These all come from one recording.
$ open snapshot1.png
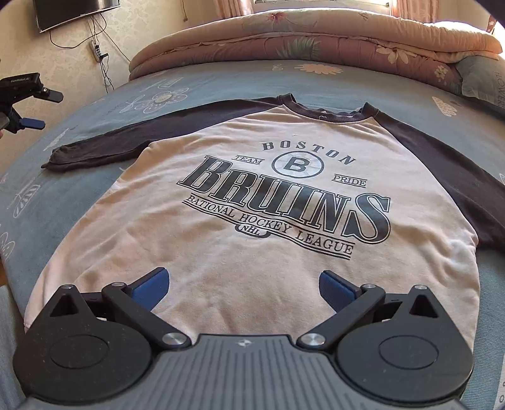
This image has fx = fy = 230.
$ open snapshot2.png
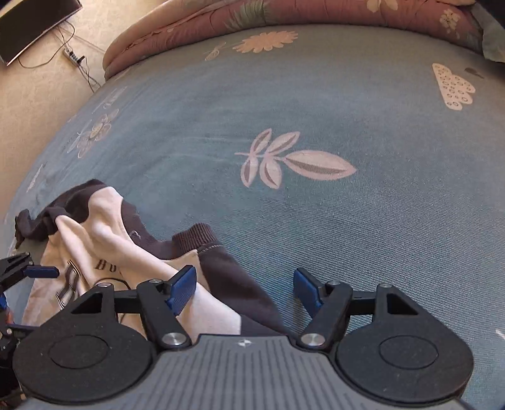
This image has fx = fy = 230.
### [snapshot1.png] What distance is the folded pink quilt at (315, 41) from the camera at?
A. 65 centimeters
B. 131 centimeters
A

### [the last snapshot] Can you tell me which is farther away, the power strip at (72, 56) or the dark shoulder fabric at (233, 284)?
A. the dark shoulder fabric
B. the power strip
B

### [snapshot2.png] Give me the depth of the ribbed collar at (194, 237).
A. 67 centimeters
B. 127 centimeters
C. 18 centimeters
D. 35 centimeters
C

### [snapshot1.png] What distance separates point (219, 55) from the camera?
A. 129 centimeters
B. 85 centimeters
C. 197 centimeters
B

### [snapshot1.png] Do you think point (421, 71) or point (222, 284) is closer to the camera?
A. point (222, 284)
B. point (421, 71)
A

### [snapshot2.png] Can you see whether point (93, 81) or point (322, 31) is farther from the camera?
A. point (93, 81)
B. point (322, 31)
A

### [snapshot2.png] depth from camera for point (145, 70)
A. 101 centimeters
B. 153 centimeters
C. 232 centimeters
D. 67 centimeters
D

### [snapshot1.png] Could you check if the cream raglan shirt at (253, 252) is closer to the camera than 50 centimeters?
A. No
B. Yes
B

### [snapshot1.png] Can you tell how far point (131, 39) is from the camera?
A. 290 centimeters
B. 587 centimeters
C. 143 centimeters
C

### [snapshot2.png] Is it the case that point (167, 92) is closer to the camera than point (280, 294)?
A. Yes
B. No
B

